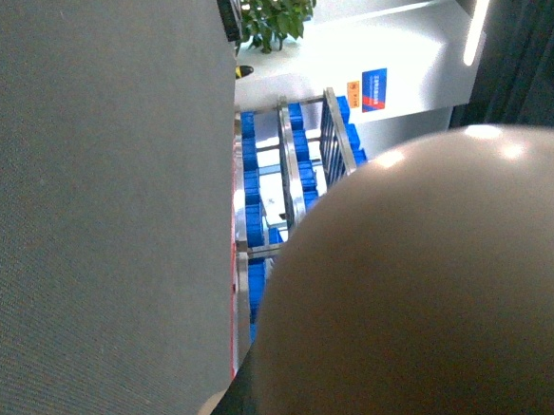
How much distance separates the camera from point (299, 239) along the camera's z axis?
81 mm

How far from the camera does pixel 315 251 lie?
0.246 feet

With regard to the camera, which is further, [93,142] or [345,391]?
[93,142]

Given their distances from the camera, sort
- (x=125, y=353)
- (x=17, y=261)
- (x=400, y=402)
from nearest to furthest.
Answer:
(x=400, y=402) < (x=17, y=261) < (x=125, y=353)

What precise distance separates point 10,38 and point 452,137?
27.0 cm

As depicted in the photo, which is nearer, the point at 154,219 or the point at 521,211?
the point at 521,211

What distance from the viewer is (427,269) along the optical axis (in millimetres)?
62

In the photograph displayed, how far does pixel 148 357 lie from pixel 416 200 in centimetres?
33.0

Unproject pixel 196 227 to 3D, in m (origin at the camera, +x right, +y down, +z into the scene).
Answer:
(-0.116, 0.028, 0.548)

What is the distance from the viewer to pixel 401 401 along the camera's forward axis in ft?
0.20

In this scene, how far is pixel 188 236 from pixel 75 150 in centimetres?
24.3

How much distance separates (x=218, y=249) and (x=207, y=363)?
20.9 cm

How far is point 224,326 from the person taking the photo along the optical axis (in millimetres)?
602

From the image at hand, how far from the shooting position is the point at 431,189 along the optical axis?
6.9 cm

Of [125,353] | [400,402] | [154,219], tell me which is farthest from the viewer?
[154,219]

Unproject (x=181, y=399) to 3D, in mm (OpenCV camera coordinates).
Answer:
(-100, 200, 386)

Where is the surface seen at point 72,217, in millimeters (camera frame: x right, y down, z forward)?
(-141, 7, 262)

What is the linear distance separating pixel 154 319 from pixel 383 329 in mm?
337

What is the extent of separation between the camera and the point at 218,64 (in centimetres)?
93.5

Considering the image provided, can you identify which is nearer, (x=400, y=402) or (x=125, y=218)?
(x=400, y=402)

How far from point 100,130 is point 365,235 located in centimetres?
31.0

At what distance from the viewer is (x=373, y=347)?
0.06 metres

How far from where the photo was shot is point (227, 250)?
0.72 meters
